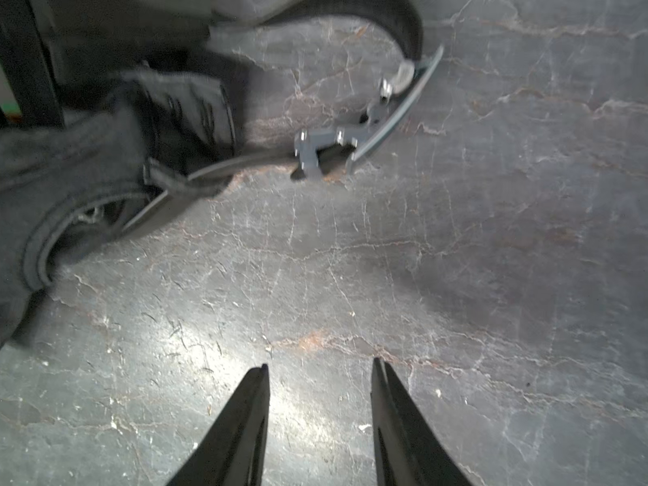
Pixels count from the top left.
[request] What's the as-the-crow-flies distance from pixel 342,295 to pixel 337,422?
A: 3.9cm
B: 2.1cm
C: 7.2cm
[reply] C
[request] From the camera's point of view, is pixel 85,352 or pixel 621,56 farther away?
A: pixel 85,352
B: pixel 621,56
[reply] A
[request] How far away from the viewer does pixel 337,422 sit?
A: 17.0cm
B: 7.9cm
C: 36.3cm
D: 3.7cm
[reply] A
